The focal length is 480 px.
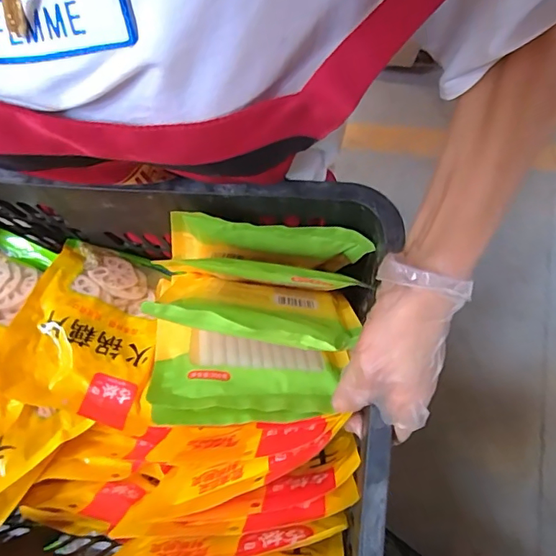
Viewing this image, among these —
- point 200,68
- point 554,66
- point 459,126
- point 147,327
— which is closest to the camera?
point 200,68

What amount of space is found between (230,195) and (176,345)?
0.454 feet

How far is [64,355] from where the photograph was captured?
1.412ft

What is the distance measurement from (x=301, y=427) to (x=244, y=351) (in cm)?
7.9

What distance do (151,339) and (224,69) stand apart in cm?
32.6

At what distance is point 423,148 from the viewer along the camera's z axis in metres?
1.390

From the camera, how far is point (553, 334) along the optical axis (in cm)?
143.2

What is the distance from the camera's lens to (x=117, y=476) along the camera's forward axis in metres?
0.435

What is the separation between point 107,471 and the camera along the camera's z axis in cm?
43.6

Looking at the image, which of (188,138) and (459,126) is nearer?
(188,138)

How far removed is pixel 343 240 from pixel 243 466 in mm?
200

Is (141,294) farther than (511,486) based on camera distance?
No

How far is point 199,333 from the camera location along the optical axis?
42.3 cm

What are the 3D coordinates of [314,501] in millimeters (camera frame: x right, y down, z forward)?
(26, 161, 347)

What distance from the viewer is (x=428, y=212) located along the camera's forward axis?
12.31 inches

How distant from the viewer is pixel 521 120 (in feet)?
0.945

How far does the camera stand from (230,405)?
363mm

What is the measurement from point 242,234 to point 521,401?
1287mm

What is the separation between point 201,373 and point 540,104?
0.298 m

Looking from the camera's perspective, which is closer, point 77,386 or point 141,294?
point 77,386

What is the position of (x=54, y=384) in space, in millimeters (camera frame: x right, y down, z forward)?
(-200, 96, 422)

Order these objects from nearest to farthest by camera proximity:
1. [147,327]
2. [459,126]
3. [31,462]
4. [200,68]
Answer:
1. [200,68]
2. [459,126]
3. [31,462]
4. [147,327]

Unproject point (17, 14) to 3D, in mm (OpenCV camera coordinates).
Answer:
(-97, -98, 176)
